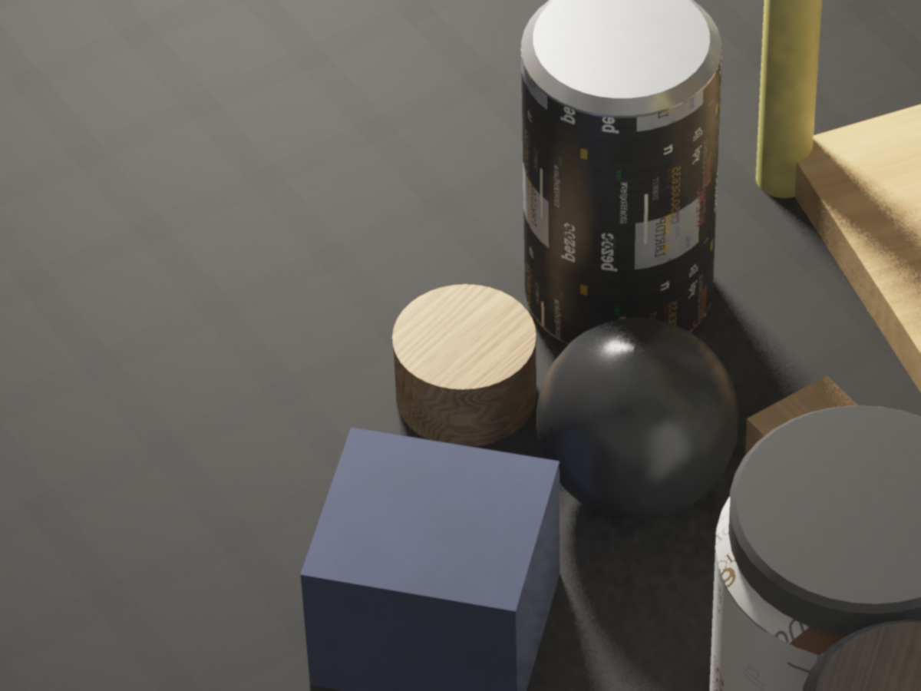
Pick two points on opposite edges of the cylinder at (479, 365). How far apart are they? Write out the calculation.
Real size ≈ 4.8 cm
Endpoints: (394, 365), (536, 365)
Apparent size = 536 − 394 = 142 px
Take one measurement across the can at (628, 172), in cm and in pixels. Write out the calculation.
Real size ≈ 6.5 cm
Endpoints: (523, 172), (717, 172)
Apparent size = 717 − 523 = 194 px
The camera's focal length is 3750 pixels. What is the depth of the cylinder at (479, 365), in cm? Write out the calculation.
Depth = focal length × real size / apparent size = 3750 × 4.8 / 142 = 126.8 cm
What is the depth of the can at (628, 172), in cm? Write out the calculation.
Depth = focal length × real size / apparent size = 3750 × 6.5 / 194 = 125.6 cm
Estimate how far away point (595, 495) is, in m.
1.217
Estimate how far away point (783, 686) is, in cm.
110.2
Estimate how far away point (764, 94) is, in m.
1.321
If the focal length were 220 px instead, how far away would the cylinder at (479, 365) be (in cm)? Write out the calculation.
Depth = focal length × real size / apparent size = 220 × 4.8 / 142 = 7.4 cm
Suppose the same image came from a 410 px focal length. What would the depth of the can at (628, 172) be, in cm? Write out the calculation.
Depth = focal length × real size / apparent size = 410 × 6.5 / 194 = 13.7 cm
